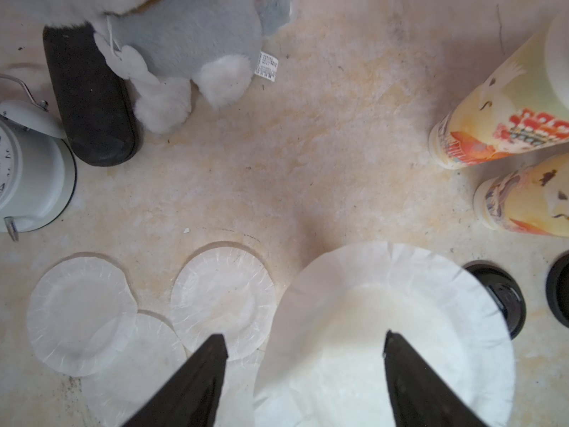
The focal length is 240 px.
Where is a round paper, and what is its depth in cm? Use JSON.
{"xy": [83, 304], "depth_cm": 27.0}
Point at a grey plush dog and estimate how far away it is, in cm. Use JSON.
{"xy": [166, 43], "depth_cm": 19.5}
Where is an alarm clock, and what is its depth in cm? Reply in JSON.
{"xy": [24, 181], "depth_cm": 23.3}
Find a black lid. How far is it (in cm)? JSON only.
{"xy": [503, 288], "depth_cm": 27.4}
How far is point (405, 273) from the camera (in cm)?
11.0
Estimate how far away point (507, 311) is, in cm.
27.3
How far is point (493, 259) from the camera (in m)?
0.29
